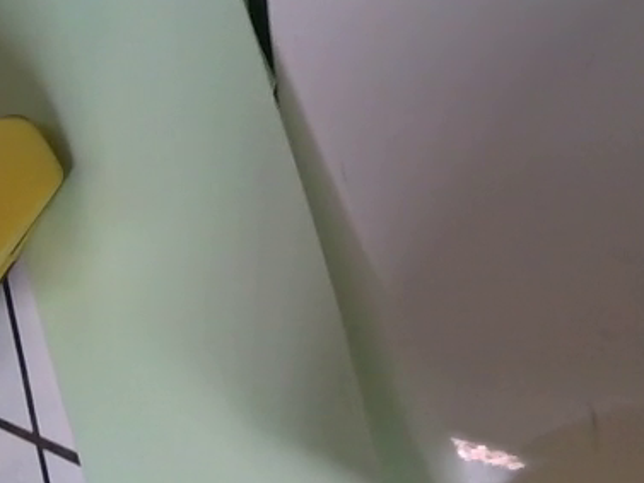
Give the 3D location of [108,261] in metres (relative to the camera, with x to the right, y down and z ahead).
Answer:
(-0.045, 0.004, 0.140)

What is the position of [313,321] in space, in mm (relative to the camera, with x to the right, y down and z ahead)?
(-1, 13, 107)

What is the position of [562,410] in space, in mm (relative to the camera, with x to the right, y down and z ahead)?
(30, 21, 84)

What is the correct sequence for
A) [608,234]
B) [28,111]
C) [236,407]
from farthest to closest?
[28,111], [236,407], [608,234]

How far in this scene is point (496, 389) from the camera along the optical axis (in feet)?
0.293

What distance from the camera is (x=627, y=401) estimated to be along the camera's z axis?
3.12 inches

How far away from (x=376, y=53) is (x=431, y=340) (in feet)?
0.129

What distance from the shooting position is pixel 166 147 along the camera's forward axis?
12.2 cm

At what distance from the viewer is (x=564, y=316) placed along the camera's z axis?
8.2cm

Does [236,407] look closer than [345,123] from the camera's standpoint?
No

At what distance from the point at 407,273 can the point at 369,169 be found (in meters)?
0.015

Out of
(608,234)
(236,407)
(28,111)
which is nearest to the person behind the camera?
(608,234)

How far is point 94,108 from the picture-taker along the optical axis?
13.3 centimetres

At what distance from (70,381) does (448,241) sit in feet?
0.365

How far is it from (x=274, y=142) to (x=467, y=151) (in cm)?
3.2

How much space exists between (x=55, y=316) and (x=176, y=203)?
5.8 cm

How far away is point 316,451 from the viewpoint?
112 millimetres

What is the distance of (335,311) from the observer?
0.104 m

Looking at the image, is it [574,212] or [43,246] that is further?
[43,246]

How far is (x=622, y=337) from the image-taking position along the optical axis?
0.258 feet

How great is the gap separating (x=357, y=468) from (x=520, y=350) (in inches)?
1.43

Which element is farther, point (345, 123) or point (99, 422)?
point (99, 422)

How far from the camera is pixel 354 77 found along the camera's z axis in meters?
0.095
